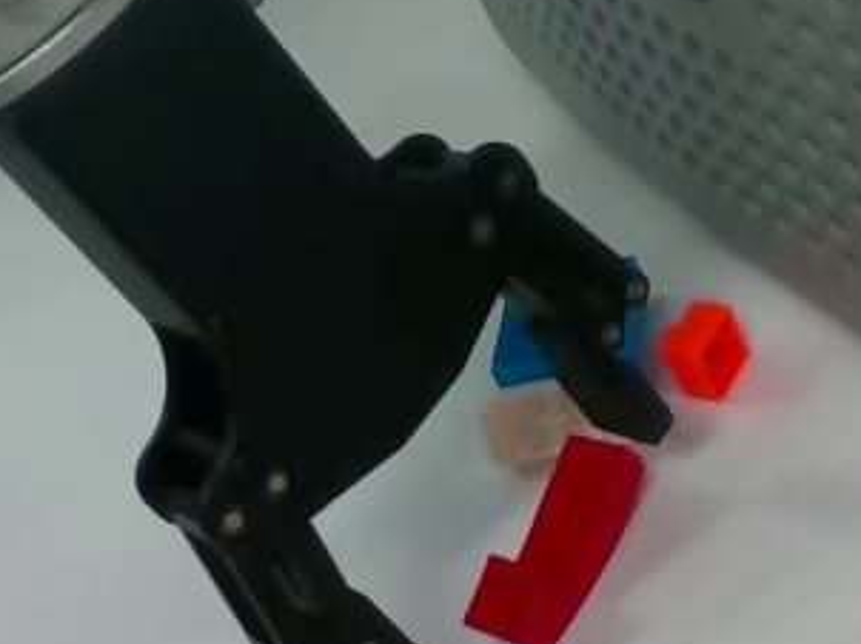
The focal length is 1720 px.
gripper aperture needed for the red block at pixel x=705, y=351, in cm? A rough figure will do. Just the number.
2
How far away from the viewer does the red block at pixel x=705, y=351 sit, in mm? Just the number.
367
